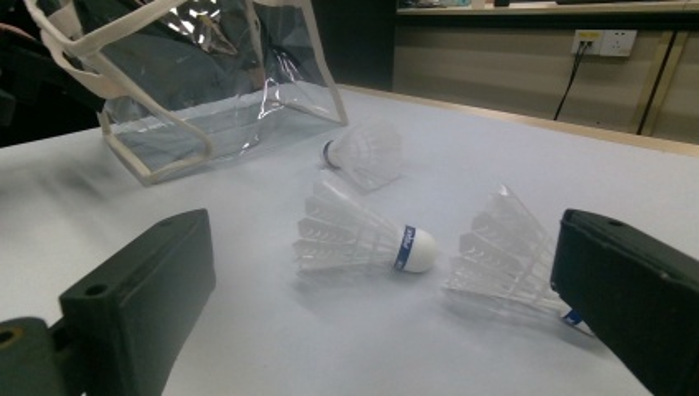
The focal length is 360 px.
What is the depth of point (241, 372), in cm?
16.3
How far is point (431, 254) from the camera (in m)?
0.208
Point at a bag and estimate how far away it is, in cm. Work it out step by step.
Location: (205, 70)
Opposite edges: (92, 91), (315, 26)
Span in the image = sqrt((315 - 92)^2 + (91 - 26)^2) = 232 px
Physical span ≈ 21.8 cm
Distance = focal length * physical span / span in the image = 360 * 21.8 / 232 = 33.8 cm
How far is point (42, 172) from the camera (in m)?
0.387
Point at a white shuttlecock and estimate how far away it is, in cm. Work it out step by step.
Location: (363, 152)
Opposite edges: (344, 171), (400, 135)
Span in the image = sqrt((400 - 344)^2 + (171 - 135)^2) = 67 px
Physical span ≈ 5.9 cm
Distance = focal length * physical span / span in the image = 360 * 5.9 / 67 = 31.7 cm
